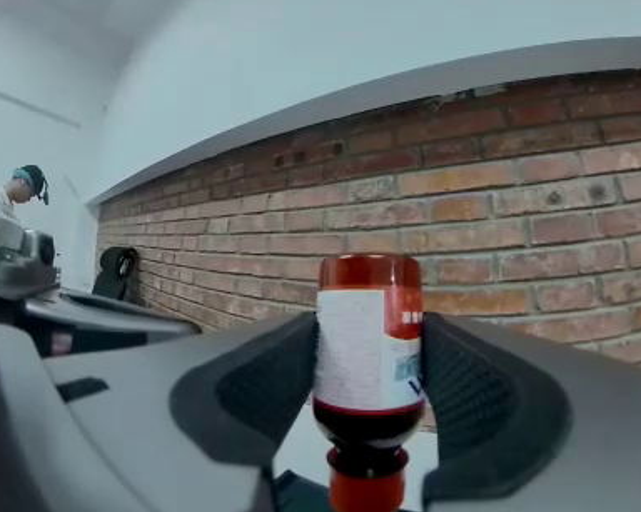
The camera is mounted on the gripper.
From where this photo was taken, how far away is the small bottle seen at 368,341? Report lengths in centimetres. Around 9.4 centimetres.
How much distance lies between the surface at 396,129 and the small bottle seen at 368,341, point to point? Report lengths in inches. About 20.4 inches.
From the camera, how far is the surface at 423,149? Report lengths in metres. It's about 0.454 metres away.
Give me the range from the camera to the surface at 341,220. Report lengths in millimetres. 566 millimetres from the camera.
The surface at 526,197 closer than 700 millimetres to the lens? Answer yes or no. yes
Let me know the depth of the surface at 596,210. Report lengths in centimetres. It's roughly 27.5 centimetres from the lens.
